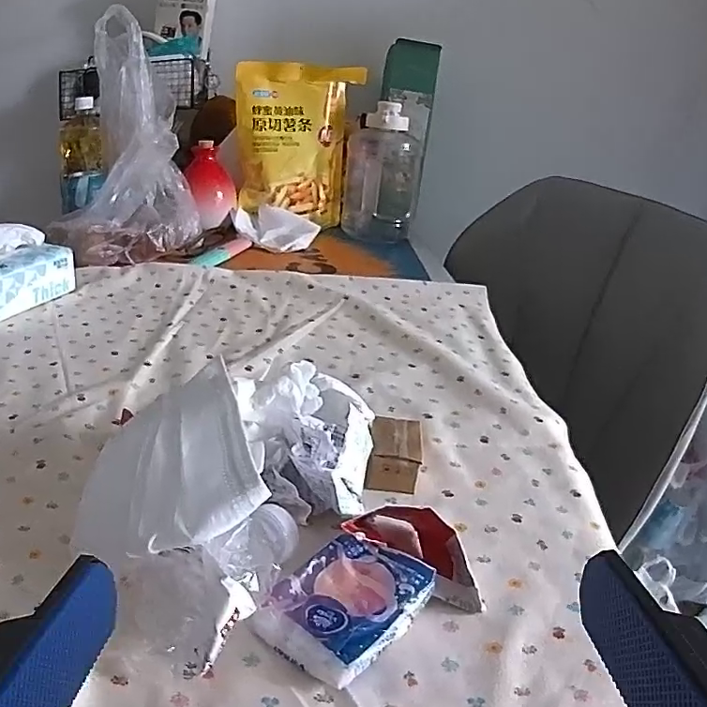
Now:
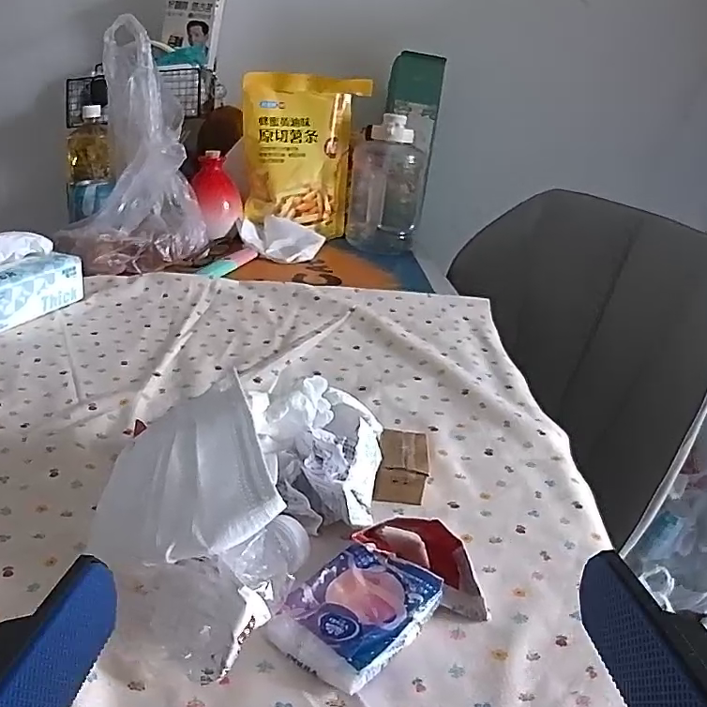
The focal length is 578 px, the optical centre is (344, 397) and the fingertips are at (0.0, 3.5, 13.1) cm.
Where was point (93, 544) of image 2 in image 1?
[79, 536]
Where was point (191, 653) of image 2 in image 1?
[174, 646]
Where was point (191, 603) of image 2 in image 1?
[174, 595]
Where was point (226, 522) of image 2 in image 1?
[209, 511]
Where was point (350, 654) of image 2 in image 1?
[338, 648]
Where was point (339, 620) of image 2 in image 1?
[328, 612]
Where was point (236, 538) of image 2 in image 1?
[220, 528]
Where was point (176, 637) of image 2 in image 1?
[159, 630]
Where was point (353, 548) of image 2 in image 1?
[343, 537]
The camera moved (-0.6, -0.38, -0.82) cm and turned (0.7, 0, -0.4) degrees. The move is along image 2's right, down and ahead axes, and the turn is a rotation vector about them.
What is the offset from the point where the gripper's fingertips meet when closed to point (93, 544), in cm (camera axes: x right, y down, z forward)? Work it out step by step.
Same point in image 1: (79, 536)
Lens distortion: too large to triangulate
Estimated depth ≈ 27.6 cm
Right of the camera ≈ -13.2 cm
Down from the camera ≈ 7.7 cm
From the fingertips = (right, down, depth) - fingertips = (-13.2, 7.7, 27.6) - (0.0, 3.5, 13.1) = (-13.2, 4.2, 14.5) cm
Would closing now pinch that exact spot? no
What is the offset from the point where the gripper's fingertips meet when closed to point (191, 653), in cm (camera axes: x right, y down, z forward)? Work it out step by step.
Same point in image 1: (174, 646)
Lens distortion: too large to triangulate
Estimated depth ≈ 22.4 cm
Right of the camera ≈ -6.5 cm
Down from the camera ≈ 11.0 cm
From the fingertips = (right, down, depth) - fingertips = (-6.5, 11.0, 22.4) - (0.0, 3.5, 13.1) = (-6.5, 7.5, 9.3) cm
Would closing now pinch that exact spot? no
